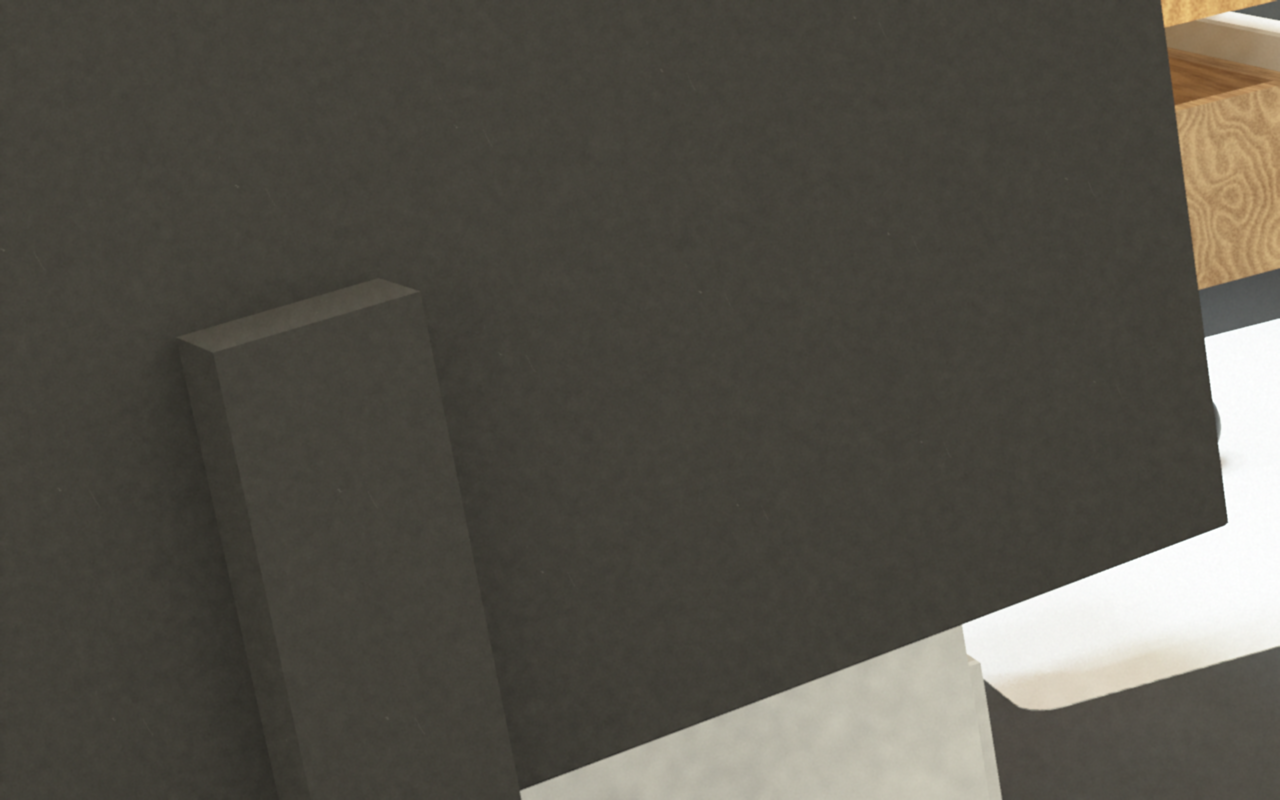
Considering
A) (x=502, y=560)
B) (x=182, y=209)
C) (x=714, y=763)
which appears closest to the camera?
(x=182, y=209)

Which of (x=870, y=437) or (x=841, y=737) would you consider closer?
(x=870, y=437)

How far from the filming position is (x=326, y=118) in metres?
0.78

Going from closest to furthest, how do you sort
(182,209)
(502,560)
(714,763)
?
(182,209) → (502,560) → (714,763)

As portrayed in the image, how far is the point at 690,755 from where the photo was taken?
0.97 m

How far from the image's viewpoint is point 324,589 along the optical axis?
2.545ft

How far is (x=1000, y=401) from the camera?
896mm

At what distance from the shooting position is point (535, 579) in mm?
834

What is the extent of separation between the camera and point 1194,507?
93.6 cm

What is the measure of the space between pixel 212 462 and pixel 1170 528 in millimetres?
305

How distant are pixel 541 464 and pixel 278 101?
0.12 m

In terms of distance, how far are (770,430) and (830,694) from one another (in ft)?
0.47

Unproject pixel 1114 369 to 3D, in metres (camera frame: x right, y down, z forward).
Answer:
(0.137, -0.009, 0.913)

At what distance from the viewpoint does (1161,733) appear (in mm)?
1142

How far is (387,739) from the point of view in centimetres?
79.1

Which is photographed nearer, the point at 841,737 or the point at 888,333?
the point at 888,333

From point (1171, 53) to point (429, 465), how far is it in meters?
0.41

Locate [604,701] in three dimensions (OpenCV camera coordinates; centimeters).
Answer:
(-0.9, 8.1, 85.0)

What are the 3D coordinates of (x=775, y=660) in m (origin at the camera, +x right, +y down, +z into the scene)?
(0.037, 0.072, 0.874)

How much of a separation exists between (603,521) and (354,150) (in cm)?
12.4

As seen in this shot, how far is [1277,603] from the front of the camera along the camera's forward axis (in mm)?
1241

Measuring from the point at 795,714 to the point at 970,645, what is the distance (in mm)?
292

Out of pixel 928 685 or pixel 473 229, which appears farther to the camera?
pixel 928 685
